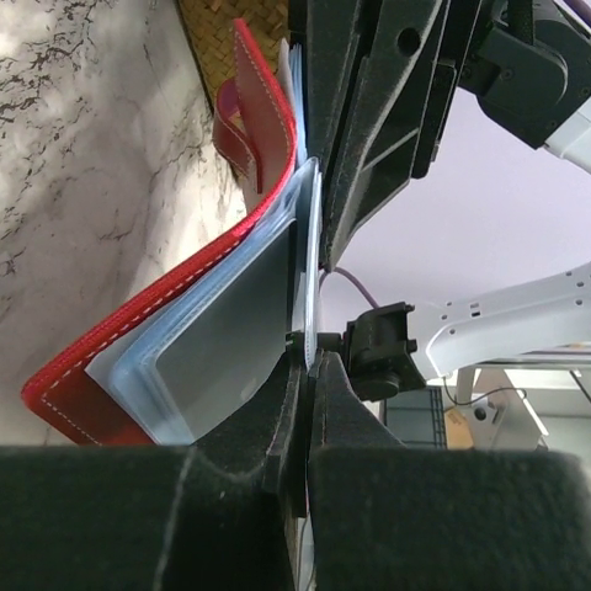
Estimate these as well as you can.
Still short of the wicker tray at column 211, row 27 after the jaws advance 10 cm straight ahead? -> Yes.
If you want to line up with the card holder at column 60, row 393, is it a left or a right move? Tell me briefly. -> From what I can see, left.
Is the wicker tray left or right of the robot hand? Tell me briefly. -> Left, no doubt.
